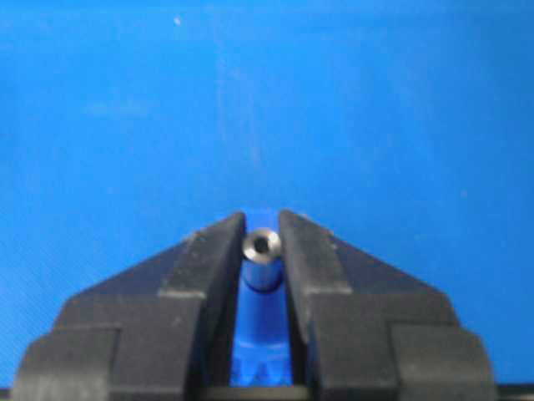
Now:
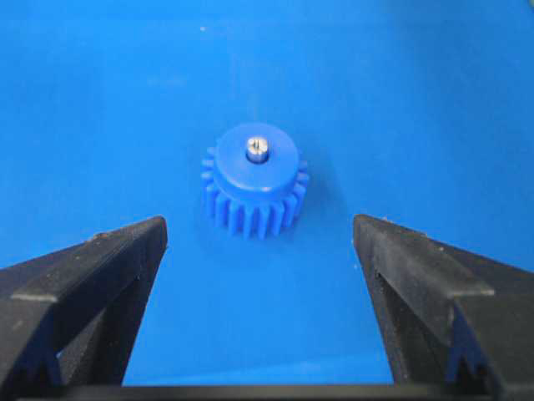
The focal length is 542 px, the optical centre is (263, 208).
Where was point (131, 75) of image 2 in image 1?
[63, 99]
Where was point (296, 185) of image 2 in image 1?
hidden
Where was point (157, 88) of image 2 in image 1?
[103, 121]
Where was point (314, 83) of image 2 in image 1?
[346, 111]
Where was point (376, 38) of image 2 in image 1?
[434, 37]
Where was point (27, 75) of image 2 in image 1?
out of view
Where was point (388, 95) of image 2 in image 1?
[456, 131]
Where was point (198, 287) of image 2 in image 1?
out of view
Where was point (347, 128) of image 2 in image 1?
[397, 188]
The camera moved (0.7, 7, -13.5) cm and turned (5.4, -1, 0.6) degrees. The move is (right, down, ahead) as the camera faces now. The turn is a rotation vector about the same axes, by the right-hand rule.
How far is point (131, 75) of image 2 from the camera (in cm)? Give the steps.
Same point in image 1: (63, 99)
Lens distortion: small
Corrected for the turn = (63, 99) rotated by (-5.4, 1, -0.6) degrees = (76, 154)
Disparity in y = 154 − 75 = 79 px
Pixels from centre = 154 − 208 = -54 px
Depth = (focal length × move down − pixels from centre × move ahead) / disparity = (542 × 7 − (-54) × (-13.5)) / 79 = (3794 − 729) / 79 = 3065 / 79 = 38.8 cm
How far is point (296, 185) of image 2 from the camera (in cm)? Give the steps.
Same point in image 1: hidden, so can't triangulate
Depth by eye ≈ 32.0 cm
